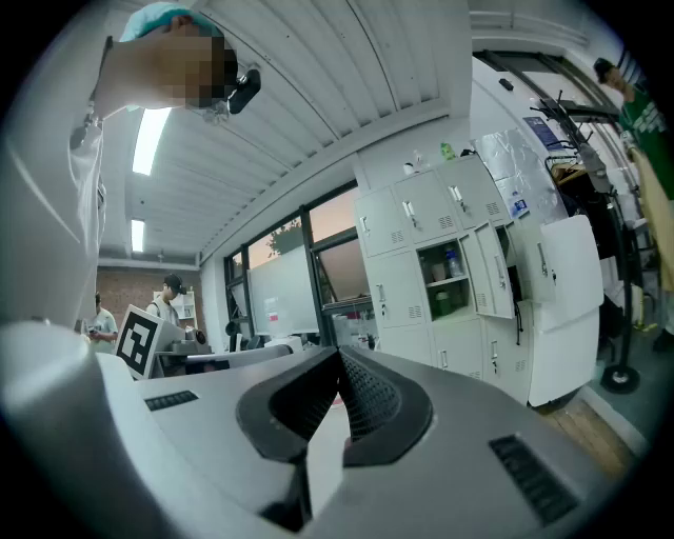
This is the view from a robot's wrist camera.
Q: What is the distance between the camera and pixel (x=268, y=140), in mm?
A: 1352 millimetres
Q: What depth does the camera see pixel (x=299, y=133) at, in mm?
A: 1369 millimetres
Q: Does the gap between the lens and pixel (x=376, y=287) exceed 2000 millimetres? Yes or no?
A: no
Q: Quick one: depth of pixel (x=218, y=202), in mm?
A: 2004 millimetres
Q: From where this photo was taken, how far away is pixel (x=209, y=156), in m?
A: 1.247 metres
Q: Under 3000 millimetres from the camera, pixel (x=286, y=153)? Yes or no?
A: yes
